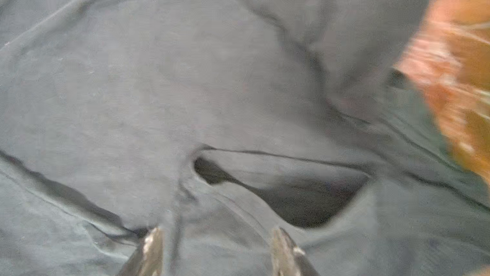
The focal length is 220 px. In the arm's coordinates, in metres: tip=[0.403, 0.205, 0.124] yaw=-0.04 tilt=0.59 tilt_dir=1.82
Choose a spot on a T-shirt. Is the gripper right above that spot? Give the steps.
T-shirt: at (139, 90)
Spot straight below the gripper: (235, 182)
Offset right in the picture ≈ -0.098 m
Offset up in the picture ≈ 0.085 m
Picture right, in the arm's axes = (cos(yaw), sin(yaw)) = (cos(-0.04), sin(-0.04)) = (0.999, -0.040)
Picture up, in the arm's axes = (-sin(yaw), cos(yaw)) = (0.040, 0.999)
Move = offset right × picture right + offset up × picture up = -0.098 × (0.999, -0.040) + 0.085 × (0.040, 0.999) = (-0.095, 0.089) m
New position = tip + move = (0.403, 0.205) + (-0.095, 0.089) = (0.308, 0.294) m
Distance to move = √((-0.095)² + 0.089²) = 0.130 m
Lined up (within 0.02 m)? 0.130 ≥ 0.02, so no
